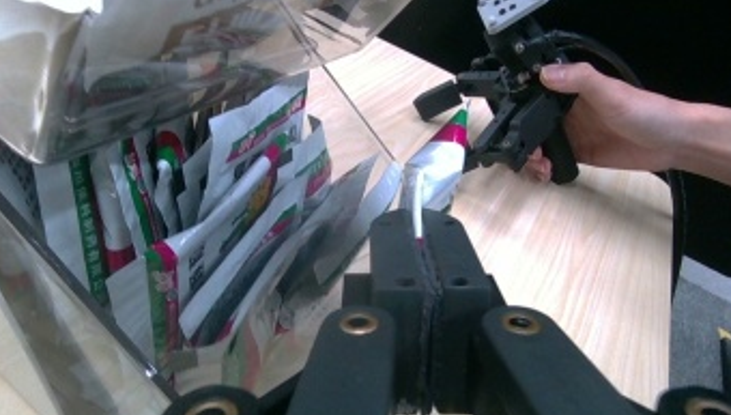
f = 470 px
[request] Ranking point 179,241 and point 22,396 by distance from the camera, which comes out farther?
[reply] Point 22,396
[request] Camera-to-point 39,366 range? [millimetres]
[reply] 143 mm
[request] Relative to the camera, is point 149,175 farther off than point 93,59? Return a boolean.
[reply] True
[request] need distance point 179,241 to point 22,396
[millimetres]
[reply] 127 mm
